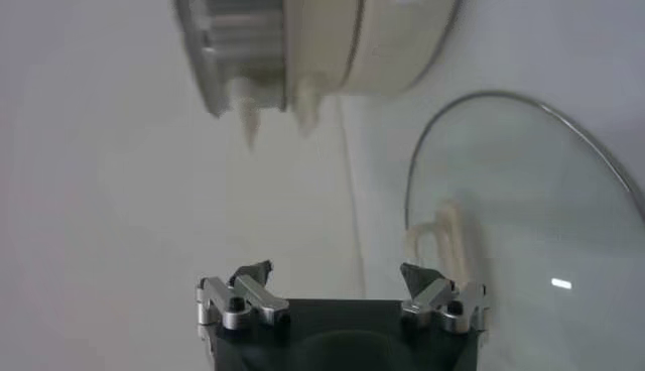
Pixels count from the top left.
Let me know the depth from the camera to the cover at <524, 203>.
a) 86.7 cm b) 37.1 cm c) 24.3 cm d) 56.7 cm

c

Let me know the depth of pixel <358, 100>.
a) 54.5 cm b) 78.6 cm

a

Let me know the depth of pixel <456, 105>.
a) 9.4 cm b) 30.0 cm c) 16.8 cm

b

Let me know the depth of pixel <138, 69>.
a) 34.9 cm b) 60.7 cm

b

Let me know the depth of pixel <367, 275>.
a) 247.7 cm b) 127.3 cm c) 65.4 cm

c

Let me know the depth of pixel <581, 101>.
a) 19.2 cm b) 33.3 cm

a

